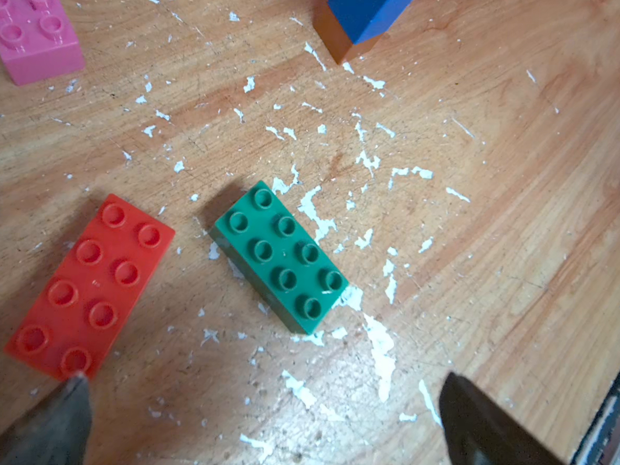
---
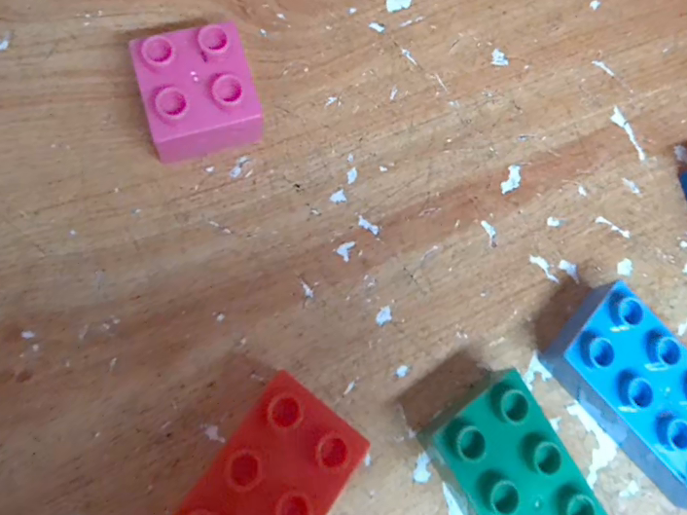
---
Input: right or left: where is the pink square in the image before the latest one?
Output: left
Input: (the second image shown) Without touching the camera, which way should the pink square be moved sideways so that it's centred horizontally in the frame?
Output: right
